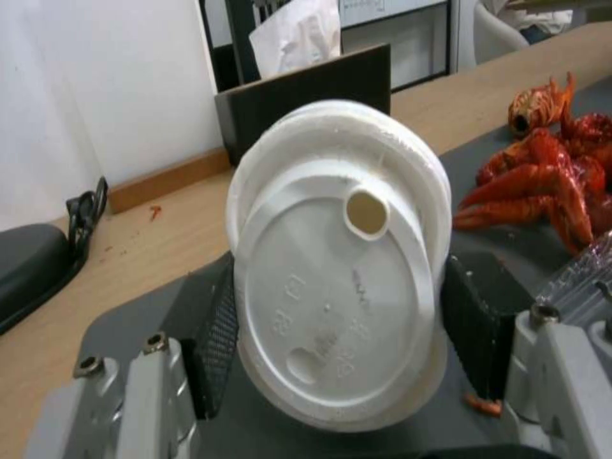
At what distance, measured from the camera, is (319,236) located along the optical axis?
9.1 centimetres

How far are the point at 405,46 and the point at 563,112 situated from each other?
114.17 inches

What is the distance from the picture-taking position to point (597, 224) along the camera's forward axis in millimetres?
155

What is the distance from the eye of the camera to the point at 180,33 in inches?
14.51

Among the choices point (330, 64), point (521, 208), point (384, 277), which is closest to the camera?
point (384, 277)

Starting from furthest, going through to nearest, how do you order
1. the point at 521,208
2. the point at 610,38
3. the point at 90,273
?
the point at 610,38 > the point at 90,273 > the point at 521,208

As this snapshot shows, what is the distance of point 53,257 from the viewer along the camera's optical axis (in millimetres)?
270

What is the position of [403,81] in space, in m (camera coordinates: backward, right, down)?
(-2.906, 0.941, -1.066)

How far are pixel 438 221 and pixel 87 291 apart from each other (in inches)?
10.76

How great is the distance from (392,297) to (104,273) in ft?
0.881

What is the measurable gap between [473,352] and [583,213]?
4.91 inches

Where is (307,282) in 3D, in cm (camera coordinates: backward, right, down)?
(-9.4, 0.1, 1.1)

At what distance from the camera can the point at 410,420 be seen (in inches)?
4.94

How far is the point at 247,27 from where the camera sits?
0.554m

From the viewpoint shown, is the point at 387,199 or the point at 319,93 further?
the point at 319,93

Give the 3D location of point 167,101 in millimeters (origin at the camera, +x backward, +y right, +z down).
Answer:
(-383, -169, -123)

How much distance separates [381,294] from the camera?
0.299 ft

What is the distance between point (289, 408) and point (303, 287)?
0.035 metres

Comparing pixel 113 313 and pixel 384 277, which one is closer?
pixel 384 277

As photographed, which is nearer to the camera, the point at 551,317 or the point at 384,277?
the point at 551,317

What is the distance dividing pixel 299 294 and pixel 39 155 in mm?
430

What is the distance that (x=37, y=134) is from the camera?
14.37 inches

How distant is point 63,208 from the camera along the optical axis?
396mm
